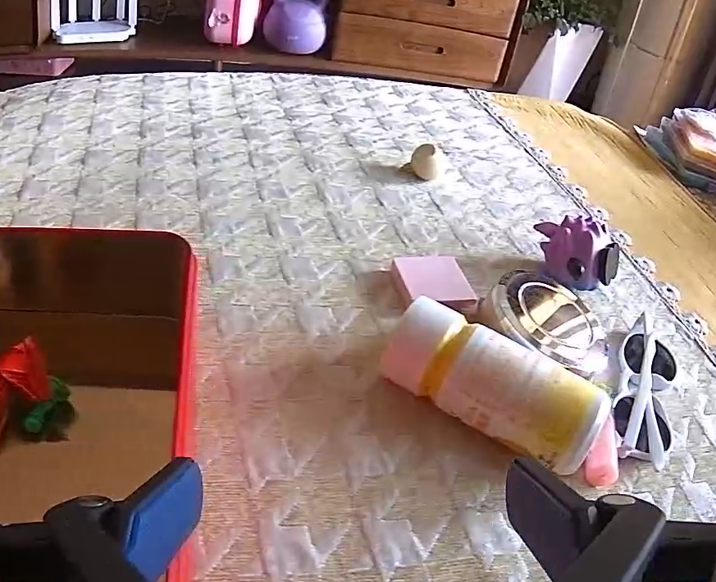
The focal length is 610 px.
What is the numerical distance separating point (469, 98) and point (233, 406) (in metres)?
0.504

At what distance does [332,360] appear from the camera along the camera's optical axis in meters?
0.318

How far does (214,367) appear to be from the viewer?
0.984 feet

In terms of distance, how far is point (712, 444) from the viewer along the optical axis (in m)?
0.314

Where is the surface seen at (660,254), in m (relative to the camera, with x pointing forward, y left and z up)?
(0.478, -0.257, 0.033)

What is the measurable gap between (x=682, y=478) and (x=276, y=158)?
36.8 centimetres

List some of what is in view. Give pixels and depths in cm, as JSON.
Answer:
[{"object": "purple toy", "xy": [578, 258], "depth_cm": 38.1}, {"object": "pink block", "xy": [432, 279], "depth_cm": 36.9}, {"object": "red tin box", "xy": [189, 299], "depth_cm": 24.2}, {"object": "round metal tin", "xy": [545, 311], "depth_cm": 33.0}]

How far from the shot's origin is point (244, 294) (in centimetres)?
34.7

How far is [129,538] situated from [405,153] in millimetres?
464

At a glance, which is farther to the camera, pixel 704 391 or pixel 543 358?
pixel 704 391

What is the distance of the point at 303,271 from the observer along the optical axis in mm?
372

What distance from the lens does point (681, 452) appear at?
0.305 meters

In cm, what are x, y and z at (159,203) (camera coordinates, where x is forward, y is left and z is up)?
(40.3, 13.5, 6.1)

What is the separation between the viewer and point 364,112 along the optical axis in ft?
1.894

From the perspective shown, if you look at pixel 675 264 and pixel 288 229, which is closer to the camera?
pixel 288 229

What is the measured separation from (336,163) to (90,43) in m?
1.445

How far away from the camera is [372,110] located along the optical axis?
0.586 meters

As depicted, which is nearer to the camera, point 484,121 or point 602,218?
point 602,218
